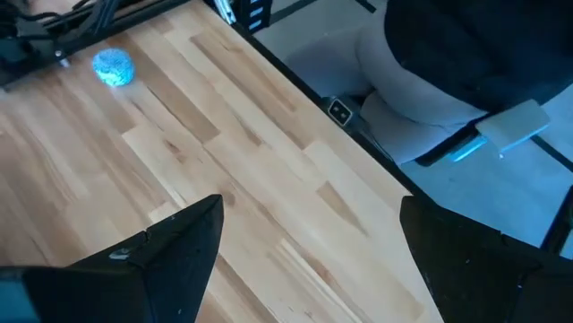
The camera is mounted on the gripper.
1. What's the spatial distance between the surface at (262, 82) and the surface at (322, 245) in cm? Answer in JSON.
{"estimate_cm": 33.4}
2. distance the blue holder at (113, 65) and the surface at (92, 231)
Measure in cm. Answer in JSON.
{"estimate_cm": 28.0}
3. Say which is more distant from the camera: the blue holder at (113, 65) or the surface at (287, 36). Answer in JSON.
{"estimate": "surface at (287, 36)"}
4. In this picture, how far from the camera is the surface at (321, 173) in cm? Answer in JSON.
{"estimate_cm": 52.2}
5. The surface at (68, 162): less than 72 cm from camera? Answer in JSON.
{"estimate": true}
